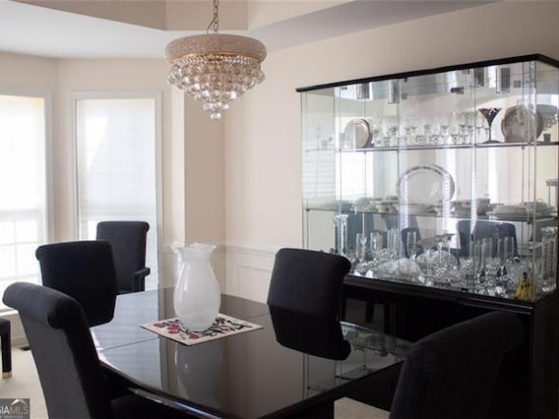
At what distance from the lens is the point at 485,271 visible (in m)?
3.13

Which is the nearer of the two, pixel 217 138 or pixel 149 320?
pixel 149 320

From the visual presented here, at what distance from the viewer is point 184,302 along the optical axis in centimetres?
245

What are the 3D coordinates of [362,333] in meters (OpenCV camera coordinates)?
(0.37, 0.55, 2.57)

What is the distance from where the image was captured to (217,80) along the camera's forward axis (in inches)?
107

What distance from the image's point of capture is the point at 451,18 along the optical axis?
3.48m

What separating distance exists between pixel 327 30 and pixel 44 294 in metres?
2.79

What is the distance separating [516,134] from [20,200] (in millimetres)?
3854

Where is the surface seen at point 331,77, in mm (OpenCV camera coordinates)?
(375, -961, 4193)

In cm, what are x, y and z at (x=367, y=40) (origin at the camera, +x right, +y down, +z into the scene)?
(60, -115, 393)

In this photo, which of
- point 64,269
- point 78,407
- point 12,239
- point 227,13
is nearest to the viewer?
point 78,407

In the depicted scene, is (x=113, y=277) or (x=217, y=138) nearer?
(x=113, y=277)

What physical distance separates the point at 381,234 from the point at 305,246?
25.7 inches

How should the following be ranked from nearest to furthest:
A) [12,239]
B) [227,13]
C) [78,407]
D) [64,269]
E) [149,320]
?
[78,407] → [149,320] → [64,269] → [227,13] → [12,239]

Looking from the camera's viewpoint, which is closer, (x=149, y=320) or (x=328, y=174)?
(x=149, y=320)

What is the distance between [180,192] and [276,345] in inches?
109

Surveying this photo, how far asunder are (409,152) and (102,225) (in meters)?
2.60

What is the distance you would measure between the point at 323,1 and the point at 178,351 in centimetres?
225

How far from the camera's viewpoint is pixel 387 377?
2146mm

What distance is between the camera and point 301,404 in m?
1.79

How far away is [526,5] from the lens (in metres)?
3.17

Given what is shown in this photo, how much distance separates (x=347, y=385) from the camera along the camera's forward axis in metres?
1.97

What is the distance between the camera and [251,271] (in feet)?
16.1
